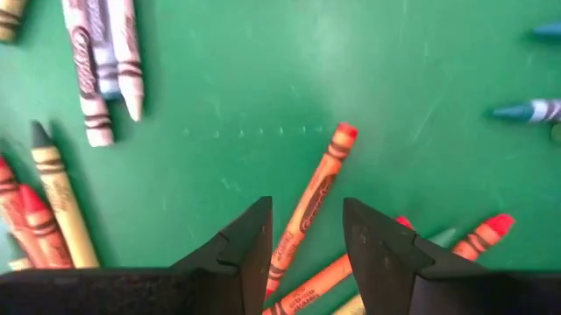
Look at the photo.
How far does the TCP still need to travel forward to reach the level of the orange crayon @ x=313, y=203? 12 millimeters
